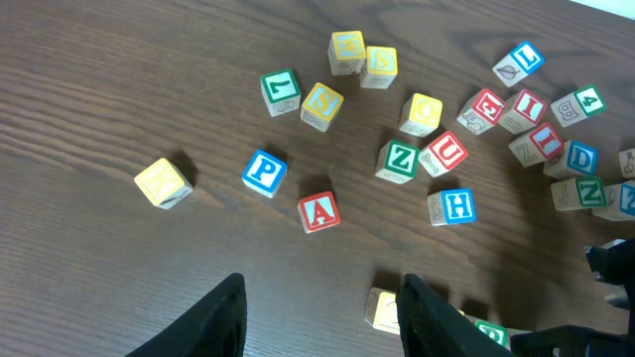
If the block located at 162,182 were pulled directly toward the yellow cube located at 420,119, would it move to the right or left in the image?
right
To move the yellow cube located at 420,119 onto the spot of the block located at 162,182 by the shortest path, which way does it go in the image, right or left?
left
Treating the picture as a map oriented with south at the top, which is further south: the block located at 162,182 or the yellow cube located at 420,119?
the yellow cube
